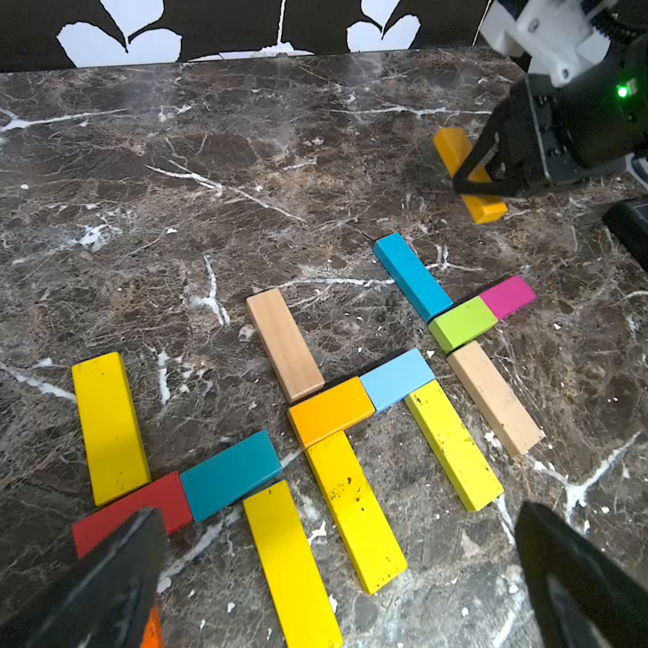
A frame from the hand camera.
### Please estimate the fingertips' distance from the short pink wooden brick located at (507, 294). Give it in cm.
Roughly 32 cm.

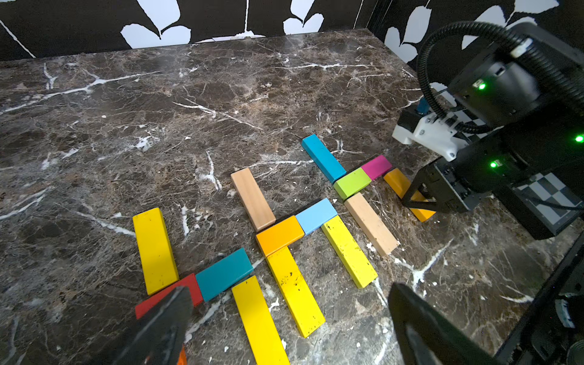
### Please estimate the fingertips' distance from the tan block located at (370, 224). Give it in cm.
Roughly 25 cm.

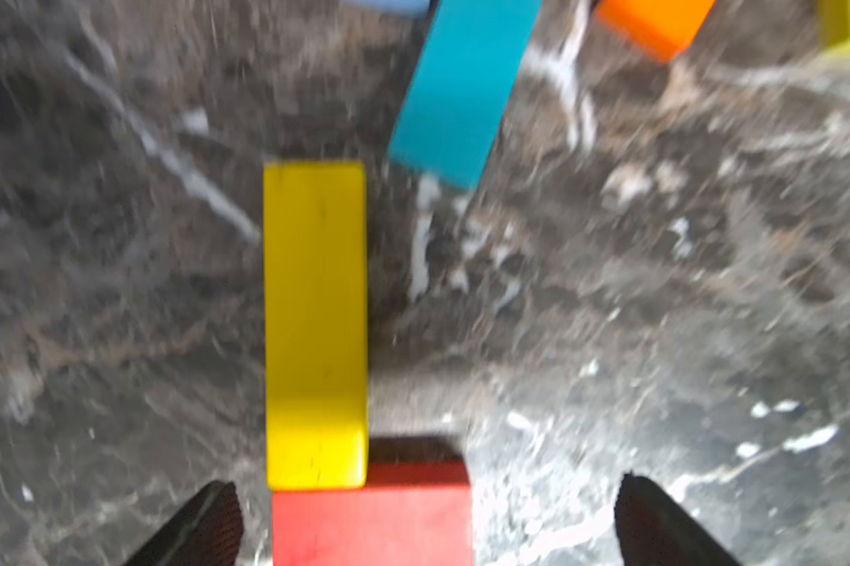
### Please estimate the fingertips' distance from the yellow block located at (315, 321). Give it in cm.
Roughly 6 cm.

